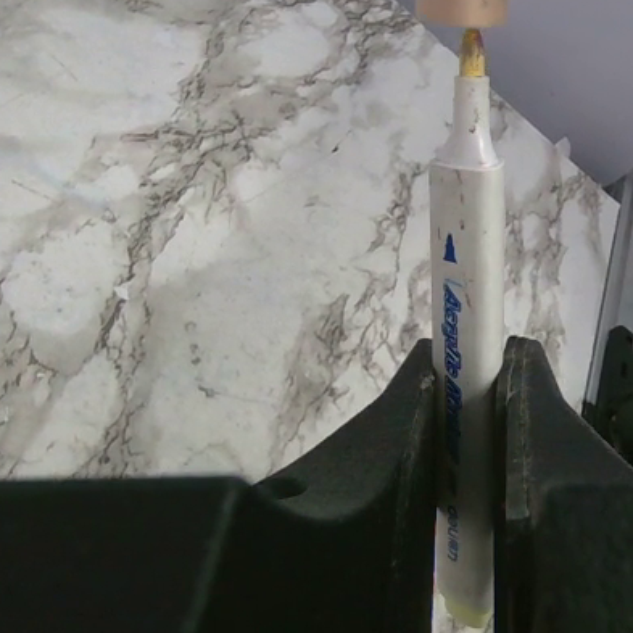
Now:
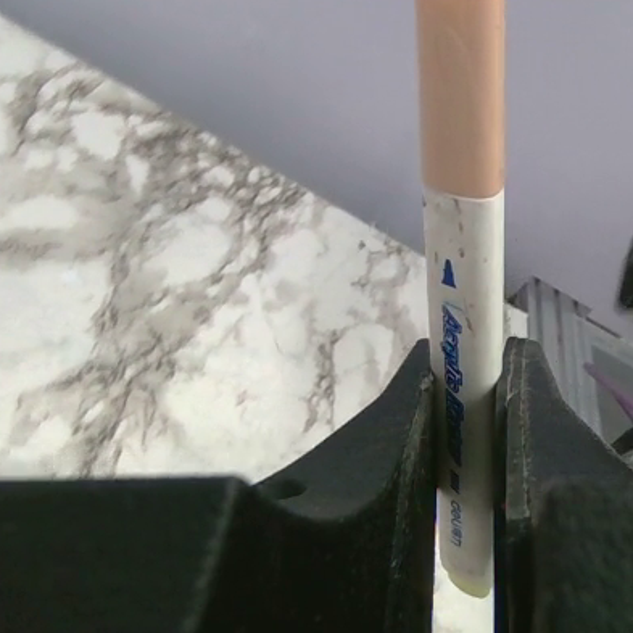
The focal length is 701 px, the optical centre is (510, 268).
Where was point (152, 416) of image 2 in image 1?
[220, 192]
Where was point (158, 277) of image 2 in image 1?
[251, 64]
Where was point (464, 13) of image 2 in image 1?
moved
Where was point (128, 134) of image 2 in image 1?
out of view
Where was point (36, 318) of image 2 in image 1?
[124, 67]
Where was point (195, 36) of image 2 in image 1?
out of view
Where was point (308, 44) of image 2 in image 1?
out of view
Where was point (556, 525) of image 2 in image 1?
on the gripper
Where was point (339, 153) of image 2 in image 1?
out of view
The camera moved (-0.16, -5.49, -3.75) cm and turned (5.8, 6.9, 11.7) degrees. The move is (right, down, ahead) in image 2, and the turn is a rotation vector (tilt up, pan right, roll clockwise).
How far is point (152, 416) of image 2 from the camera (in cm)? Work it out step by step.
Same point in image 1: (220, 192)
Lens distortion: small
With the camera's turn undone = (220, 192) rotated by (-5.8, -6.9, -11.7) degrees = (114, 333)
Disparity in y = 333 - 416 = -83 px
Pixels from centre = 333 - 268 = 65 px
Depth = (focal length * move down - pixels from centre * move ahead) / disparity = (701 * (-5.49) - 65 * (-3.75)) / (-83) = (-3848.49 - (-243.75)) / (-83) = -3604.74 / (-83) = 43.4 cm
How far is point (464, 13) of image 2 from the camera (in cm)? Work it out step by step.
Same point in image 1: it moved, so can't triangulate
Depth by eye ≈ 9.1 cm
